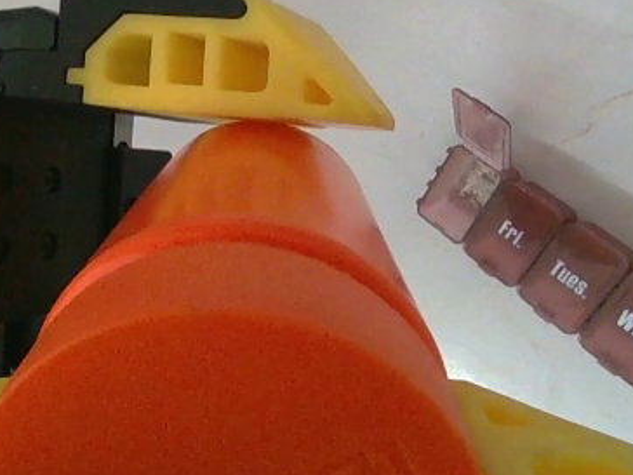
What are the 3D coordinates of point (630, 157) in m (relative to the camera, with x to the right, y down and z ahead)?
(0.123, -0.033, 0.288)

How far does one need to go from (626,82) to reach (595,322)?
0.095 metres

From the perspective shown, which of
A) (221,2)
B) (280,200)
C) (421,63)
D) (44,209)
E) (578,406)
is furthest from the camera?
(421,63)

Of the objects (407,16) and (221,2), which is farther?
(407,16)

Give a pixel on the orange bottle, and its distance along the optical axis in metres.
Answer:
(242, 277), 0.063 metres

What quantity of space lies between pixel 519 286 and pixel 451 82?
3.88 inches

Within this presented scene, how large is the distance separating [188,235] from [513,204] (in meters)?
0.241

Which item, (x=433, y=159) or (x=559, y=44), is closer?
(x=559, y=44)

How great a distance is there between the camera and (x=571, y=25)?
0.293 meters

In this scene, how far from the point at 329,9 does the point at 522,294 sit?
176 millimetres

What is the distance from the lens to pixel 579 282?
0.284 meters

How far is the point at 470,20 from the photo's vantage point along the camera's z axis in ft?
1.042

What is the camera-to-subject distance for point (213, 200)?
0.084 metres

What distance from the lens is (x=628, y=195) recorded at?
29.0cm

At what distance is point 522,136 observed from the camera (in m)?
0.312

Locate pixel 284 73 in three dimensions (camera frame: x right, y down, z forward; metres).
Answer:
(-0.006, -0.033, 0.135)

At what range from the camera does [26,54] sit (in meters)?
0.149

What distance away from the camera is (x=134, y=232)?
0.080 metres
